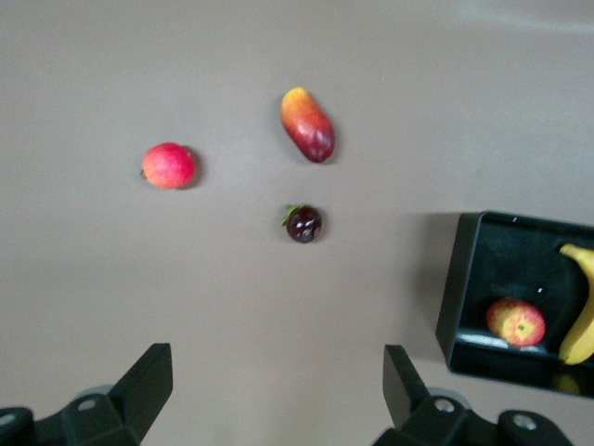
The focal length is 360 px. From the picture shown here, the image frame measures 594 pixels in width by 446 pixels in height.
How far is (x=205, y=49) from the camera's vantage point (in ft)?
1.965

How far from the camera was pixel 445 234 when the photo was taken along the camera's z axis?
59.6 centimetres

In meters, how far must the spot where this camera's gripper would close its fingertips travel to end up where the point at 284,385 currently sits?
0.541

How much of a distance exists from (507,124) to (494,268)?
23.3cm

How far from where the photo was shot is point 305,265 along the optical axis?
0.625 m

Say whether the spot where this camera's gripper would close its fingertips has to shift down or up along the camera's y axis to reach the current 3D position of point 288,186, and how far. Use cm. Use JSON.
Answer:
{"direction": "up", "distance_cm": 13.1}

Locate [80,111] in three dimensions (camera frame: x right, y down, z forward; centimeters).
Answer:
(-38.9, -20.5, 63.2)

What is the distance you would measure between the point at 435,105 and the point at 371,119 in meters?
0.103

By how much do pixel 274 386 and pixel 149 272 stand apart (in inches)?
12.13

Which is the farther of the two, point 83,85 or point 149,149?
point 83,85

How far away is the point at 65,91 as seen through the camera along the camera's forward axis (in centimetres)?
63.0

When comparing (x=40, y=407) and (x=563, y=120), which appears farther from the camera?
(x=40, y=407)

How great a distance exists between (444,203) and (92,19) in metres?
0.673

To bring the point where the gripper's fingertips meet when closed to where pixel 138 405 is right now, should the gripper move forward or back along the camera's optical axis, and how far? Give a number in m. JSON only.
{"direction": "back", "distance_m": 0.043}

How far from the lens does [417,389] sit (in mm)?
116

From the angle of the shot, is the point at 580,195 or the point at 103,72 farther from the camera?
the point at 103,72

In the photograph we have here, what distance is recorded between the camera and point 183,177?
0.579 m

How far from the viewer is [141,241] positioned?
65.0cm

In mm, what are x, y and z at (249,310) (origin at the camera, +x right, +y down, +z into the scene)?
(-91, 150, 645)

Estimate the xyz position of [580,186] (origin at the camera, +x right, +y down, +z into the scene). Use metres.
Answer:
(0.445, -0.064, 0.566)

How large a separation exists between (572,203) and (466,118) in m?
0.218

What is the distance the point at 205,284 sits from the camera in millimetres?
648

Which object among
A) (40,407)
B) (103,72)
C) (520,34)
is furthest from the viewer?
(40,407)

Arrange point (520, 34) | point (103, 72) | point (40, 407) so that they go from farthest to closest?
1. point (40, 407)
2. point (103, 72)
3. point (520, 34)

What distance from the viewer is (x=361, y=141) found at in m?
0.592

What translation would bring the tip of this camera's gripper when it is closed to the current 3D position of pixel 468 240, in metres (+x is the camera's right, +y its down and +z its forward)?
(0.254, -0.043, 0.354)

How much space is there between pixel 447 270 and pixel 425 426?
0.552 m
